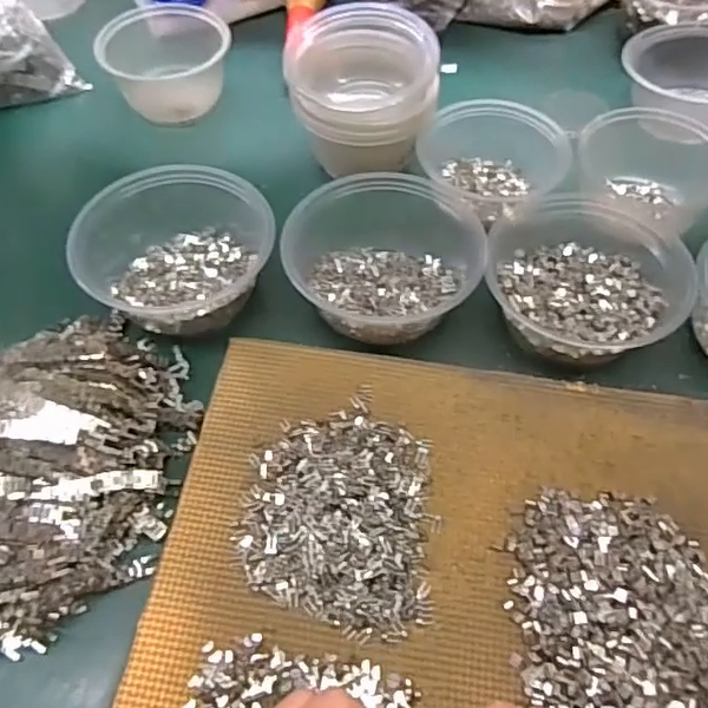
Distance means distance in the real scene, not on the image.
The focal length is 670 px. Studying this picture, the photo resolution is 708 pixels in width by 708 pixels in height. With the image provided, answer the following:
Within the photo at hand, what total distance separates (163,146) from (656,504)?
22.19 inches

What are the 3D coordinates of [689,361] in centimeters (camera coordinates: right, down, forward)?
(23.7, 0.5, 47.6)

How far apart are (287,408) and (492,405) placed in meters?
0.136

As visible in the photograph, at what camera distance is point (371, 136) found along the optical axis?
528 millimetres

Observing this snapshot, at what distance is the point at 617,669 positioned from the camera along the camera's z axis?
34.5cm

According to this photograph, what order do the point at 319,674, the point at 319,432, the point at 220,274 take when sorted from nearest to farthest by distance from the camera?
the point at 319,674
the point at 319,432
the point at 220,274

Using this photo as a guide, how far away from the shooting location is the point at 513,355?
0.476 metres

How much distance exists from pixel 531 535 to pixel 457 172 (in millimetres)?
309

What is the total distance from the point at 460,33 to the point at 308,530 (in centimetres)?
55.1

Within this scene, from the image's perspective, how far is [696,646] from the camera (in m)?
0.352

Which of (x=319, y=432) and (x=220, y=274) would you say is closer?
(x=319, y=432)

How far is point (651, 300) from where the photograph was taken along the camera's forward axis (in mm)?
459

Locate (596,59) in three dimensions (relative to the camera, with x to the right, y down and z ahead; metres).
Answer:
(0.242, -0.294, 0.673)

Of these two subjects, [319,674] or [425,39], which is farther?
[425,39]

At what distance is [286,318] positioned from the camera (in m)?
0.487

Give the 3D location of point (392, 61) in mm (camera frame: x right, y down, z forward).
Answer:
(32, -241, 557)

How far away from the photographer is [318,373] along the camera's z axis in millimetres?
462

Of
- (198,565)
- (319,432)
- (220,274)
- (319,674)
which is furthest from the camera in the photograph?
(220,274)

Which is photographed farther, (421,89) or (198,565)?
(421,89)

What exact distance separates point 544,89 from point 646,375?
13.00 inches

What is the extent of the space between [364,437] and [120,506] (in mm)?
150

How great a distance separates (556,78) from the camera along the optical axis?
2.173ft

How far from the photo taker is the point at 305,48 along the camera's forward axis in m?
0.520
